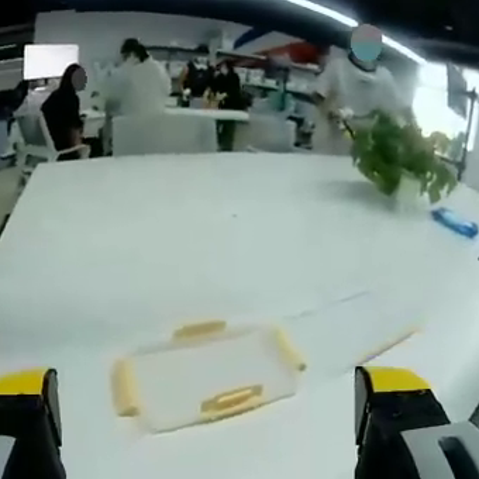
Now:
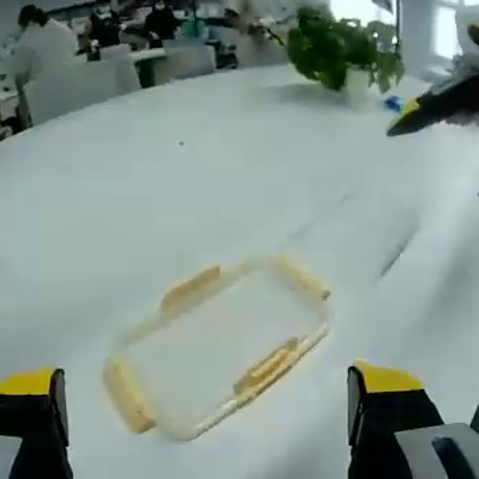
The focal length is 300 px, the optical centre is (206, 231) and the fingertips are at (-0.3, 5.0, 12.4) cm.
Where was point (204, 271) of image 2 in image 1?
[214, 320]
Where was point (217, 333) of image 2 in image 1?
[206, 367]
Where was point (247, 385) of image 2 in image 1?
[212, 407]
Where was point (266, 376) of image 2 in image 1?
[229, 406]
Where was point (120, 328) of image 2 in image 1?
[131, 343]
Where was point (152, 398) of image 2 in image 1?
[141, 395]
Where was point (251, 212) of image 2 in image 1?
[269, 287]
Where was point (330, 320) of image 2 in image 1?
[298, 387]
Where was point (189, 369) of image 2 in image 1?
[176, 385]
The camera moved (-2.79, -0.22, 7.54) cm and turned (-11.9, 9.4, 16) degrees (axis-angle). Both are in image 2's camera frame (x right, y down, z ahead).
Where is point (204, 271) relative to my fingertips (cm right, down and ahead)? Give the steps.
Match in image 1: (214, 320)
Lens distortion: small
Without the rotation = (214, 320) rotated by (11.9, -9.4, -16) degrees = (181, 257)
Parallax in x = 181 − 204 = -23 px
Pixels from centre = 181 − 206 = -25 px
Depth = (focal length × move right − pixels from centre × move ahead) ÷ parallax = (300 × (-2.79) − (-25) × 7.54) ÷ (-23) = (-837 − (-188.5)) ÷ (-23) = -648.5 ÷ (-23) = 28.2 cm
Right of the camera = (x − centre x) × depth ÷ focal length = (204 − 206) × 28.2 ÷ 300 = -0.2 cm
Down from the camera = (y − centre y) × depth ÷ focal length = (271 − 231) × 28.2 ÷ 300 = 3.8 cm
From the fingertips = (right, down, depth) − fingertips = (-0.2, 3.8, 28.2) − (-0.3, 5.0, 12.4) = (0.1, -1.2, 15.8) cm
Between the fingers? no
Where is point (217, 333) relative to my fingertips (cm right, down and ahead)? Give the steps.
Match in image 1: (206, 367)
Lens distortion: too large to triangulate
Depth by eye ≈ 24.3 cm
Right of the camera ≈ 1.0 cm
Down from the camera ≈ 8.6 cm
From the fingertips = (right, down, depth) − fingertips = (1.0, 8.6, 24.3) − (-0.3, 5.0, 12.4) = (1.3, 3.6, 11.9) cm
Between the fingers? no
